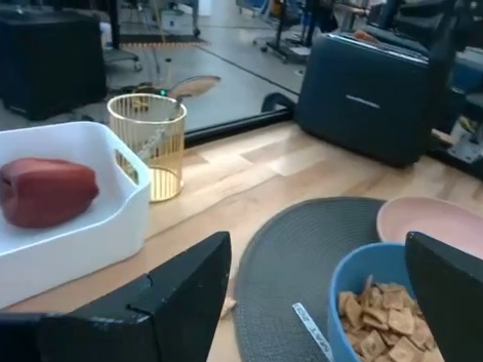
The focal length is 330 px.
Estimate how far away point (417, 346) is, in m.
0.250
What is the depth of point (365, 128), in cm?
56.6
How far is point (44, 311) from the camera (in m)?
0.256
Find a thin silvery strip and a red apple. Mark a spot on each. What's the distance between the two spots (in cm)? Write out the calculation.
Thin silvery strip: pixel (307, 323), depth: about 29.2 cm
Red apple: pixel (46, 190), depth: about 29.1 cm
Difference in the image plane: about 25.8 cm
Depth difference = 29.2 - 29.1 = 0.1 cm
Distance = sqrt(difference in the image plane^2 + depth difference^2) = sqrt(25.8^2 + 0.1^2) = 25.8 cm
